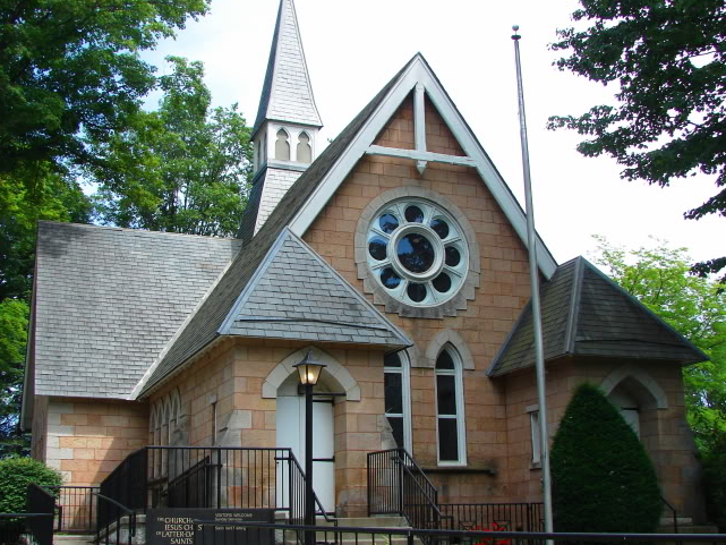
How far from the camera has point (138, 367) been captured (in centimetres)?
2236

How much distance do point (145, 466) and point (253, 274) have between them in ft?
14.5

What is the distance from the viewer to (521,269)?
68.9 feet

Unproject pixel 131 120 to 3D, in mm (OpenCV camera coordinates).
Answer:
(-6467, -4246, 26321)

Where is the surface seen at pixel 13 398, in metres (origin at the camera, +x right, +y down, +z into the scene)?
(-15.14, 5.44, 40.46)

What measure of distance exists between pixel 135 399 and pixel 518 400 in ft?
29.0

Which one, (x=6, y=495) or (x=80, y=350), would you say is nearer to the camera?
(x=6, y=495)

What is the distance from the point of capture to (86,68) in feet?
77.0

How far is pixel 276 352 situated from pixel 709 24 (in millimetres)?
9611

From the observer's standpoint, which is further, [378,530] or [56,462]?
[56,462]

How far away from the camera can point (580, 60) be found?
1813cm

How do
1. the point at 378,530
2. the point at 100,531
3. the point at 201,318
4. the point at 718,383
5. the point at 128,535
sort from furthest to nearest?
the point at 718,383
the point at 201,318
the point at 100,531
the point at 128,535
the point at 378,530

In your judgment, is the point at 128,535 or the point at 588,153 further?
the point at 588,153

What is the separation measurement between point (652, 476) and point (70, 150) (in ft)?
57.1

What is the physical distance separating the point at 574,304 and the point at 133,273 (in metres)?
11.9

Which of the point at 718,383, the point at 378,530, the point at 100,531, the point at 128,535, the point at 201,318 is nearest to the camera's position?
the point at 378,530

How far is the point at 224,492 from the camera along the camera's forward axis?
15316 millimetres

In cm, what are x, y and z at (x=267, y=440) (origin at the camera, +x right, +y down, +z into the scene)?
(-165, 290, 1614)

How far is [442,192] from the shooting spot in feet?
68.2

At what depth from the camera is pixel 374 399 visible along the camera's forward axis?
17.1 meters

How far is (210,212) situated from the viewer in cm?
4250

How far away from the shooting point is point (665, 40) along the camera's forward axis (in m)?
16.6

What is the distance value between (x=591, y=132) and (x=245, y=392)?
28.0ft
